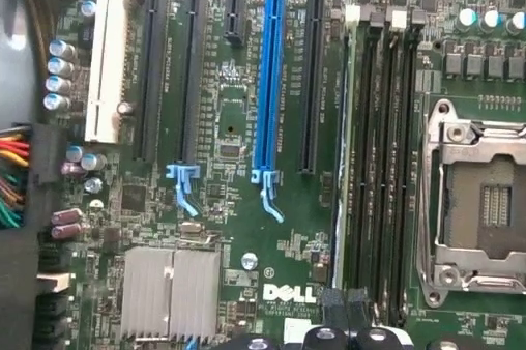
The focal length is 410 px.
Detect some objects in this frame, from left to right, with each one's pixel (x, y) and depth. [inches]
- silver cylindrical capacitor: [52, 101]; 7.9 in
- silver cylindrical capacitor: [56, 84]; 7.9 in
- silver cylindrical capacitor: [57, 66]; 8.0 in
- silver cylindrical capacitor: [58, 48]; 8.0 in
- silver cylindrical capacitor: [63, 232]; 7.8 in
- silver cylindrical capacitor: [70, 215]; 7.9 in
- silver cylindrical capacitor: [90, 162]; 7.9 in
- silver cylindrical capacitor: [94, 185]; 8.1 in
- silver cylindrical capacitor: [466, 18]; 7.9 in

